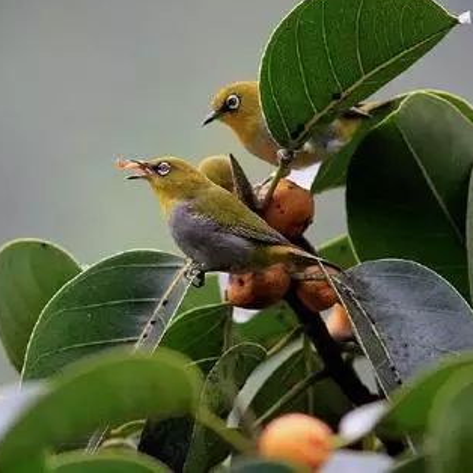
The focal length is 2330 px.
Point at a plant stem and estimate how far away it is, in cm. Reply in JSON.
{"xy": [330, 353], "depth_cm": 94.2}
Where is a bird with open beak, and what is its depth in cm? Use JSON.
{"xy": [214, 220], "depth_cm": 99.3}
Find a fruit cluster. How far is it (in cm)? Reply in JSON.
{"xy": [291, 228], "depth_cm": 99.4}
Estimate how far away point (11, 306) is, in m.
1.044
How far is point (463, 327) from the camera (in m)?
0.879
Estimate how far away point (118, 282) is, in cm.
94.5
